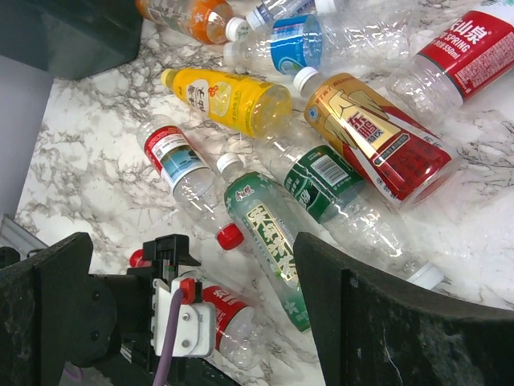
gripper advance to level with the green label at (320, 176): 15.0 centimeters
TCP lateral offset to the yellow bottle: right 5.1 centimeters
the green label at (320, 176) L/R: right
lateral move to align with the red label at (477, 50): right 23.1 centimeters
end effector to the yellow bottle axial: 25.6 centimeters
